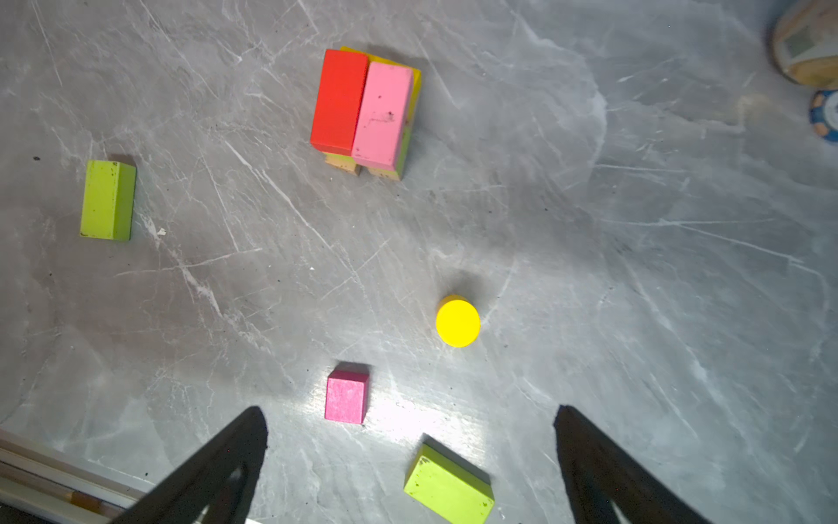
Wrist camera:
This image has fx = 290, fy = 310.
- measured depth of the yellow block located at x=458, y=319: 20.0 cm.
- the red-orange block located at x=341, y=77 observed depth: 19.4 cm.
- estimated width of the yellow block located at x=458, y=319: 3.0 cm.
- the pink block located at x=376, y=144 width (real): 3.0 cm.
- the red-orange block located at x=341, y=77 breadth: 2.9 cm.
